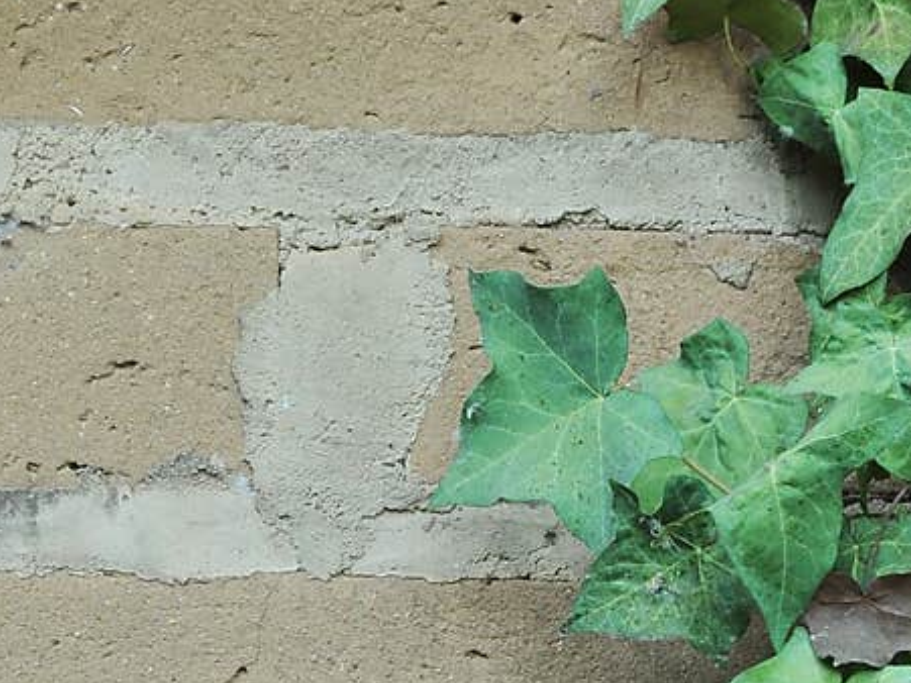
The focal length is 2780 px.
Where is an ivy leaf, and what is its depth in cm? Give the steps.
Pixel: (552, 407)
Edges: (548, 287), (576, 536)
Apparent size = sqrt((576 - 548)**2 + (536 - 287)**2) = 251 px
Actual size ~ 4.9 cm
Depth = focal length * actual size / apparent size = 2780 * 4.9 / 251 = 54.3 cm
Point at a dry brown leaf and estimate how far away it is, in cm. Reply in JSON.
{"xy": [877, 619], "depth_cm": 54.2}
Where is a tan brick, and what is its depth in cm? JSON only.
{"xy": [190, 11], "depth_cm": 57.6}
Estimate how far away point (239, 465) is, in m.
0.579
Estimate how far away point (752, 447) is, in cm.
52.9
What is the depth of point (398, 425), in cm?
57.8
